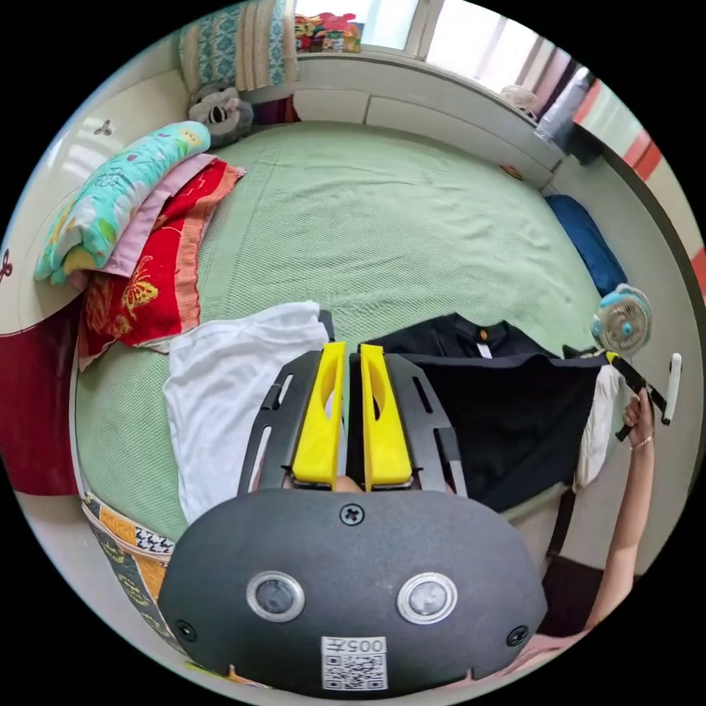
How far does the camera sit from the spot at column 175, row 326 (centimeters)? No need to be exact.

28 centimeters

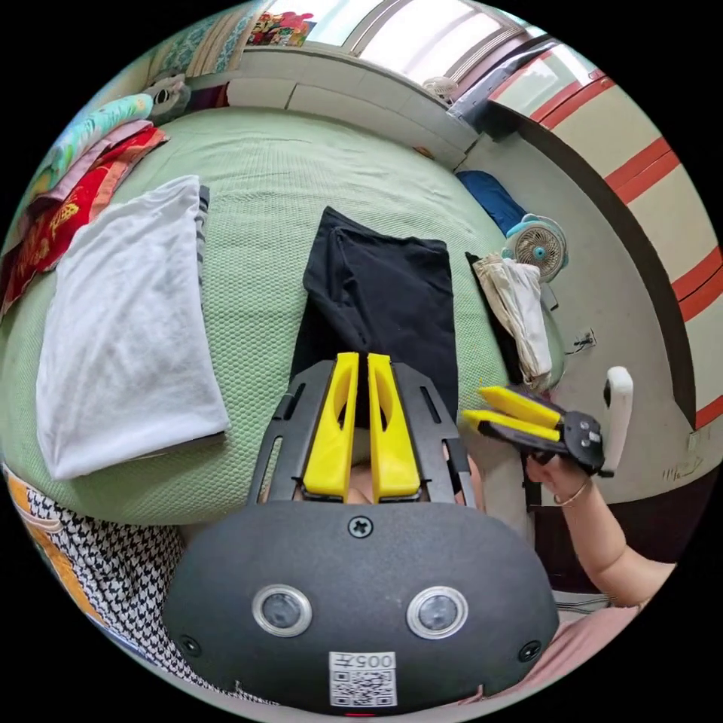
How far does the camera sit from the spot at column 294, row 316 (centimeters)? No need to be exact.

28 centimeters

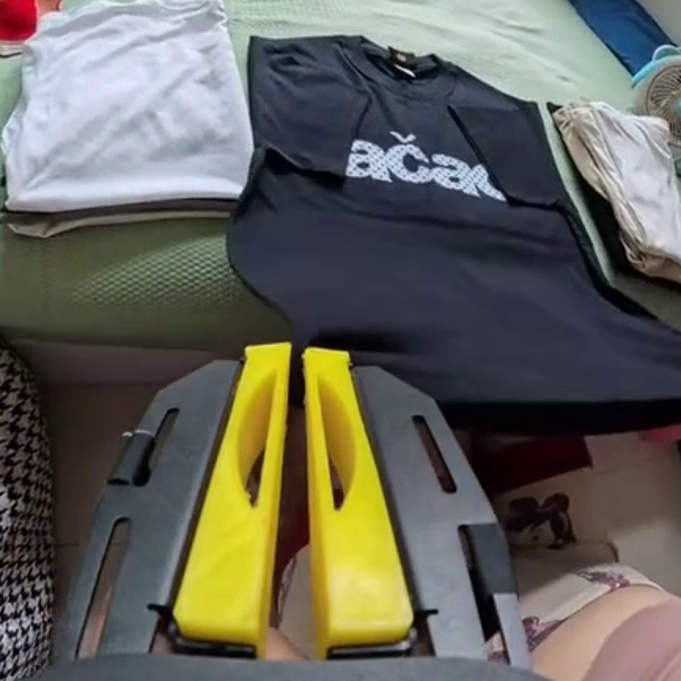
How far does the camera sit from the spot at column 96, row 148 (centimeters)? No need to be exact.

41 centimeters

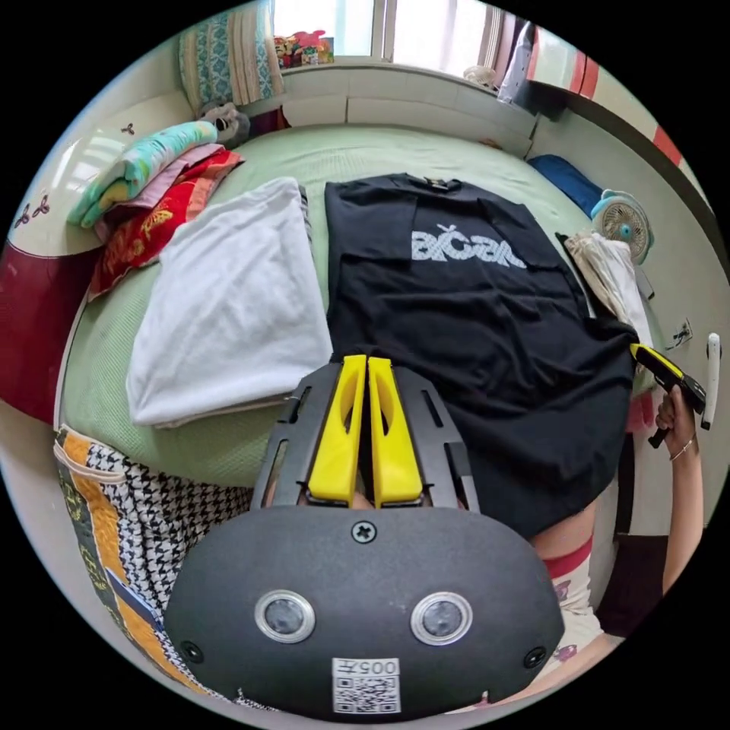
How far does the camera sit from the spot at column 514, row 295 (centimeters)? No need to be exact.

31 centimeters

